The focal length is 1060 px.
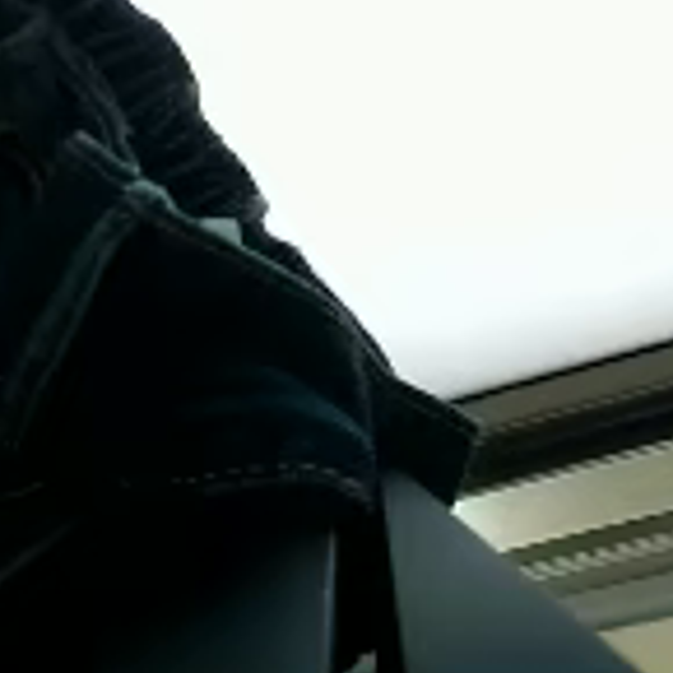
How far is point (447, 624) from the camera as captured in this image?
4.29 inches

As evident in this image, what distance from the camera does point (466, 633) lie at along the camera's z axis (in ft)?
0.350

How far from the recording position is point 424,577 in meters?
0.120

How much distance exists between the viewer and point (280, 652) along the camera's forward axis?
4.13 inches

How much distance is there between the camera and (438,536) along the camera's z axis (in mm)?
132

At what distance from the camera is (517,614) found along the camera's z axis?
111 mm
